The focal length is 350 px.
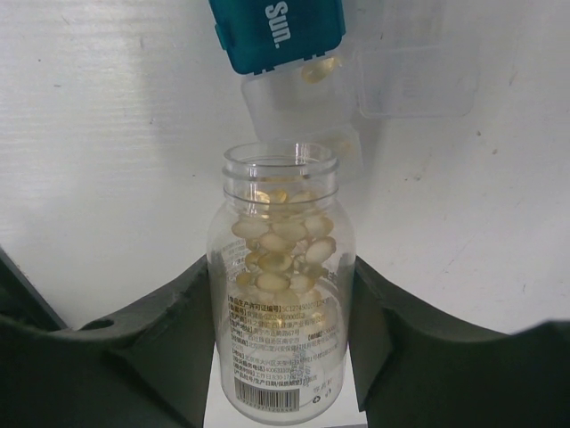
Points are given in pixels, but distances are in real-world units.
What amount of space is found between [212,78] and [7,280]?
0.198 metres

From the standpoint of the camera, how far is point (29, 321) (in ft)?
0.816

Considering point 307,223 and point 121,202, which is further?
point 121,202

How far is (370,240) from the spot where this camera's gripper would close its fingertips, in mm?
84

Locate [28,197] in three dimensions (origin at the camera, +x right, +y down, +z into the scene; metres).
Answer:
(-0.132, -0.010, 0.175)

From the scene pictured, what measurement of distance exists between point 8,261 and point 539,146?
312 mm

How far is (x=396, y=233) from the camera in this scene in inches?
8.33

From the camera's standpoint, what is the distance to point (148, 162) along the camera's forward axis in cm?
16.6

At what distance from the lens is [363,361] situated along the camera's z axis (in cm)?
10.6

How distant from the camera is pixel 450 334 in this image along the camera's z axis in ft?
0.206

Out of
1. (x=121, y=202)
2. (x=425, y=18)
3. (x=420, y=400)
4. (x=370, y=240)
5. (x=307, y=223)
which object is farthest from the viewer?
(x=370, y=240)

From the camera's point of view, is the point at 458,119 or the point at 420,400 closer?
the point at 420,400

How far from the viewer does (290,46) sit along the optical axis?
11.5 cm

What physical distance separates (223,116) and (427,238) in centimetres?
14.5

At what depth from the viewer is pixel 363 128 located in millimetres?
163

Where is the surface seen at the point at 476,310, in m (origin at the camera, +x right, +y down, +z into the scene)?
(0.153, 0.076, 0.278)

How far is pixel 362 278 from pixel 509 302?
232 mm

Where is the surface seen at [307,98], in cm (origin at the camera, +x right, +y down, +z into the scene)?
(0.9, -5.1, 15.1)

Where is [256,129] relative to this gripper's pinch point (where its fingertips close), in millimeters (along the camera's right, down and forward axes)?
(-12, -57, 10)

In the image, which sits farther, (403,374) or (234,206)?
(234,206)

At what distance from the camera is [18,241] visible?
195 millimetres

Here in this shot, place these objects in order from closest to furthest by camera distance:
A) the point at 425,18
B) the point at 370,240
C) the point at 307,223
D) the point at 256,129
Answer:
the point at 307,223 < the point at 425,18 < the point at 256,129 < the point at 370,240

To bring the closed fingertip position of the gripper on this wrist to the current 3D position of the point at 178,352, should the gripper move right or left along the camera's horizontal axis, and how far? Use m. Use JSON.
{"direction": "left", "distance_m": 0.025}

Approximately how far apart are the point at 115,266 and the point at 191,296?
0.470 ft

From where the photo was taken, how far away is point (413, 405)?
0.230 ft

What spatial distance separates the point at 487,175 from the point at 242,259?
148 mm

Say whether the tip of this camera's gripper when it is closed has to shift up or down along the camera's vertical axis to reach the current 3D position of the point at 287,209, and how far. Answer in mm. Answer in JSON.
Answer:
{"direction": "up", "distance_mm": 20}
